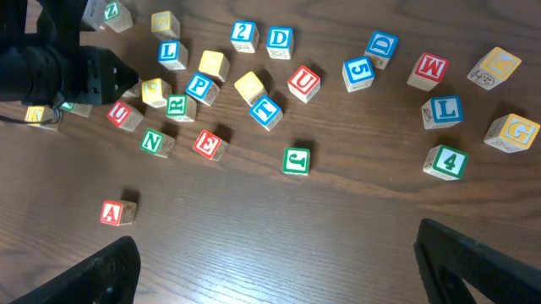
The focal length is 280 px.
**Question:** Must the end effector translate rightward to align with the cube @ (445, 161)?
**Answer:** Yes.

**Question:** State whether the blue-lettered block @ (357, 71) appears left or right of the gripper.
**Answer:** Right.

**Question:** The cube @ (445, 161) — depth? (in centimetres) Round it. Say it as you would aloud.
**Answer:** Thirty centimetres.

